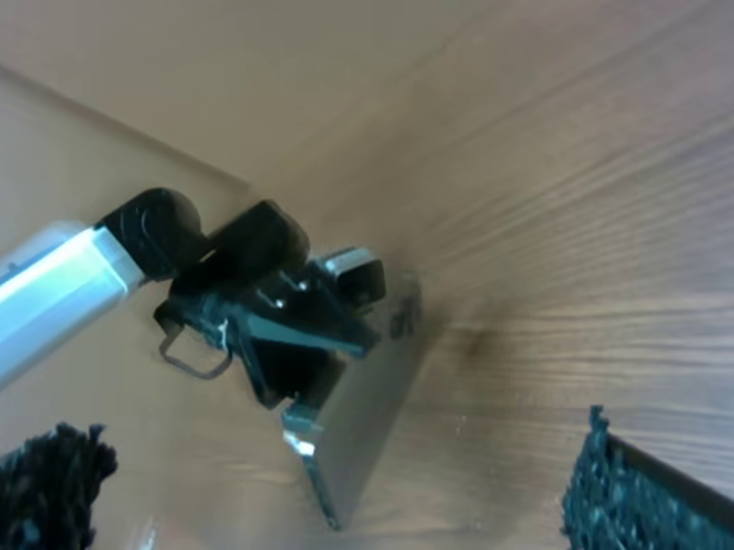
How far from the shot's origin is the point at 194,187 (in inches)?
41.74

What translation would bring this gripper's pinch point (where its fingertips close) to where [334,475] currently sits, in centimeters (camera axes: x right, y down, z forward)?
(-1.3, 7.9, 18.5)

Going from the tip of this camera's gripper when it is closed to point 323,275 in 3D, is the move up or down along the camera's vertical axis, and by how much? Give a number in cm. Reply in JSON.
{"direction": "up", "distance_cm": 3.4}

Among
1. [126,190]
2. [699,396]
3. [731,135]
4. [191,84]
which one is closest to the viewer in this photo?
[699,396]

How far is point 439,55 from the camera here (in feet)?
2.048

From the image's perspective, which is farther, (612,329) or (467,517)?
(467,517)

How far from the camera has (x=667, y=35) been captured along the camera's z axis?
15.07 inches

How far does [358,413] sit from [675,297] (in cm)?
21.1

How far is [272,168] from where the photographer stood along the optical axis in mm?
971

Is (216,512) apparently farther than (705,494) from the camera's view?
Yes

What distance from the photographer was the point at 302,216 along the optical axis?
792mm

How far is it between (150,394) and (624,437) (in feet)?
2.786

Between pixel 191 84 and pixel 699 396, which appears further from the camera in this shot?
pixel 191 84

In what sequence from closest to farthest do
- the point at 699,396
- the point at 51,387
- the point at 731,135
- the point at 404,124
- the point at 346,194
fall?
the point at 699,396 → the point at 731,135 → the point at 404,124 → the point at 346,194 → the point at 51,387

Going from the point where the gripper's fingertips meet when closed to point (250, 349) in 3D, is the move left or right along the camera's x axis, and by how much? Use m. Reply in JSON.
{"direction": "left", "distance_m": 0.072}

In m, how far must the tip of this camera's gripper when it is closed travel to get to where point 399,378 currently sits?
0.272

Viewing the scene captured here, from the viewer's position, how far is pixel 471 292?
453 mm

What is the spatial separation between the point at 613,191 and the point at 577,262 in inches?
2.28

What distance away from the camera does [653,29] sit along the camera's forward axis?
394 mm

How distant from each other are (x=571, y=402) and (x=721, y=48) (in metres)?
0.263

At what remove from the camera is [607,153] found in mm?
390

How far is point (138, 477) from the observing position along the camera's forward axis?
0.888m

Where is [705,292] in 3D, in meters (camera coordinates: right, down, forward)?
(0.202, 0.010, 0.306)

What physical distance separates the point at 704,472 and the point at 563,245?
178mm

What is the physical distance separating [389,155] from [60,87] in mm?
623

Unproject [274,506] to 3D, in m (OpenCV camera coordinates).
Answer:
(-0.111, 0.278, 0.588)

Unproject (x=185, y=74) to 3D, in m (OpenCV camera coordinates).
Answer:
(-0.284, -0.315, 0.758)
